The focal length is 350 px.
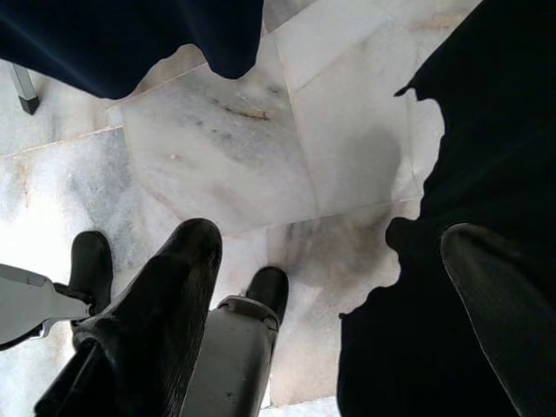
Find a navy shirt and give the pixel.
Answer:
[131, 36]

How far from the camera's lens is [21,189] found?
25.16 inches

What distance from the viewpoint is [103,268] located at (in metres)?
0.614

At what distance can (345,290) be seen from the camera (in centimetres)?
61.4

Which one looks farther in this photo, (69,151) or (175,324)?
(69,151)

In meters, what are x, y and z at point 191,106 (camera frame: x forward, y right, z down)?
(0.636, -0.158, -0.183)

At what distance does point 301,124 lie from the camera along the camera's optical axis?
63.1 centimetres

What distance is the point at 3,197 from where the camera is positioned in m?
0.640

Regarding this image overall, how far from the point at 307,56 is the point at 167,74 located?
257mm

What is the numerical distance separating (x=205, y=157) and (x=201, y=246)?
56.7 cm

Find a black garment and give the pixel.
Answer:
[469,155]

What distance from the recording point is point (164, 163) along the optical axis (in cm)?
63.3

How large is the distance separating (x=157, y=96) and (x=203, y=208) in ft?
0.721

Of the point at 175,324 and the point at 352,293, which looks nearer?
the point at 175,324

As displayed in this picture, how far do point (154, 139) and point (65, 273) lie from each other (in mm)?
287

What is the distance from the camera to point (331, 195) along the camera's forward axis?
62.2 centimetres

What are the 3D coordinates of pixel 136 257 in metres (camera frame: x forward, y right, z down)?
(0.627, -0.253, 0.089)

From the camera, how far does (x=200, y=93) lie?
2.089 feet
